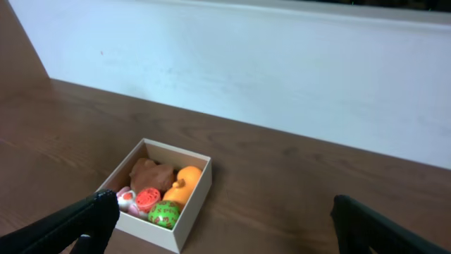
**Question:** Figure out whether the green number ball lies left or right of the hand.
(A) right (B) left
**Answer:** B

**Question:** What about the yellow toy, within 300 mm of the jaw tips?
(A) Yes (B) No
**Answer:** B

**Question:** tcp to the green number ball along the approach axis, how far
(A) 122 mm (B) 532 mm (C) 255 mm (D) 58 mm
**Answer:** C

